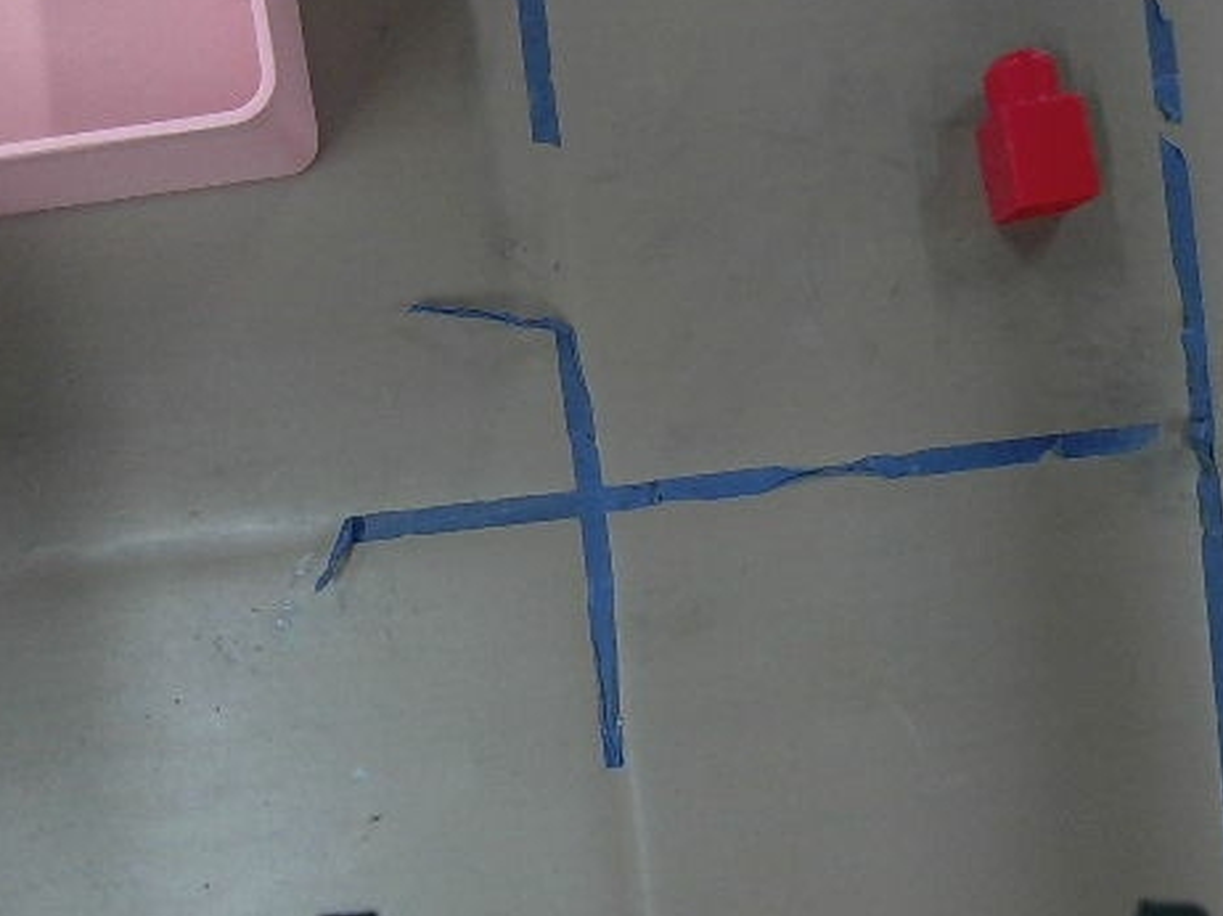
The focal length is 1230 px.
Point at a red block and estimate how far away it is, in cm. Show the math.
Pixel: (1039, 136)
Edges: (1020, 48), (1048, 216)
Size in pixels = √((1048 - 1020)² + (216 - 48)²) = 170 px
Actual size ≈ 6.1 cm
Distance = focal length · actual size / size in pixels = 1230 · 6.1 / 170 = 44.1 cm
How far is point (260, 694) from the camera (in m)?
0.46
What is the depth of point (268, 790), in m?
0.47
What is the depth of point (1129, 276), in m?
0.47
